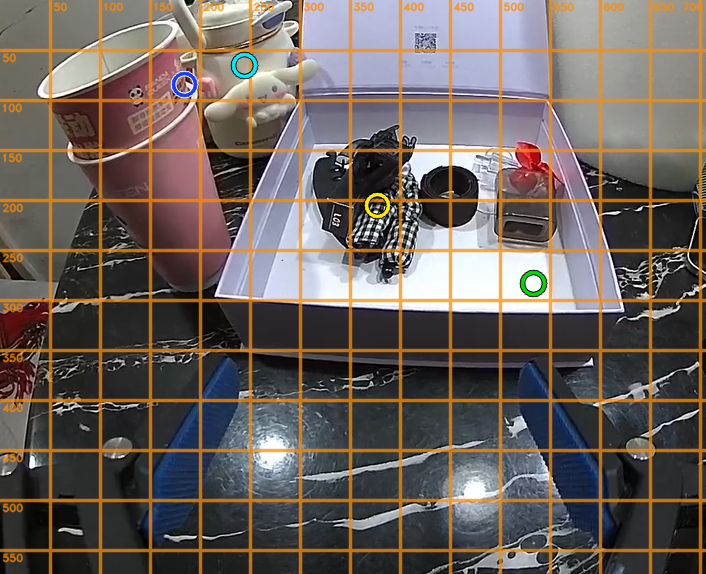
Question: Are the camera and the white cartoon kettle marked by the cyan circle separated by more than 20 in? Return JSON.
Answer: {"value": false}

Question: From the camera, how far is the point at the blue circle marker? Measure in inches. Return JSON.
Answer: {"value_in": 8.2}

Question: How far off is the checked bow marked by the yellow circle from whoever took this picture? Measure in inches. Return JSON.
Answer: {"value_in": 11.3}

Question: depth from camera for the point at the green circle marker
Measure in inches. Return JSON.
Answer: {"value_in": 10.9}

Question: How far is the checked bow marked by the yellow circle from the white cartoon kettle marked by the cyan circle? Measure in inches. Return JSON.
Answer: {"value_in": 6.4}

